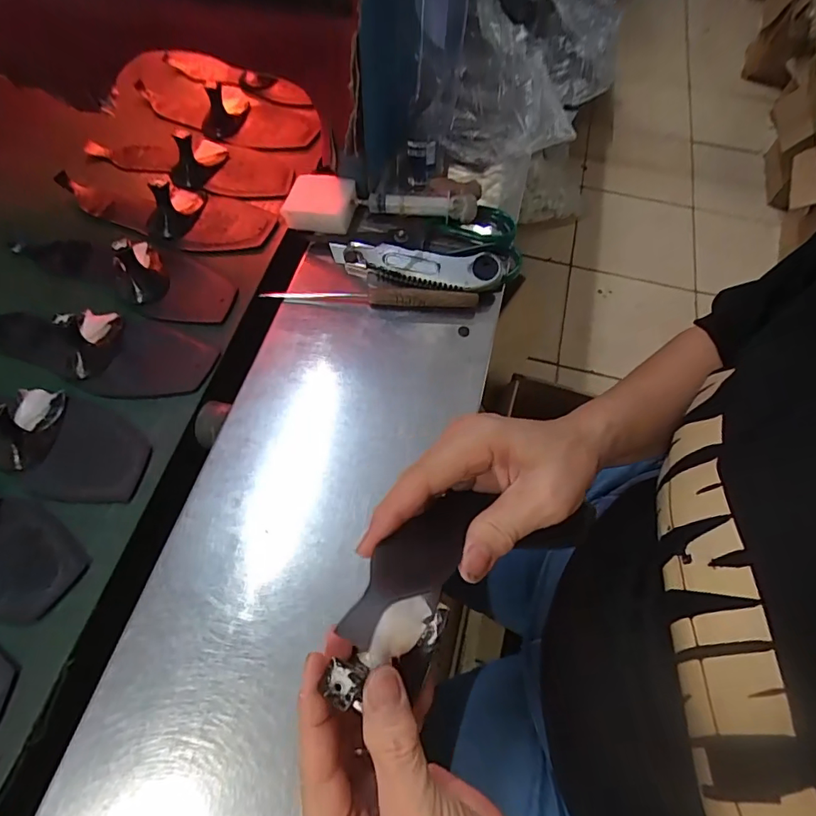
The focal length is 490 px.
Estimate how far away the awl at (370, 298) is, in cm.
44.5
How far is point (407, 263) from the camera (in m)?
0.445
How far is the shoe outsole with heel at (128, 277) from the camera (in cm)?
46.7
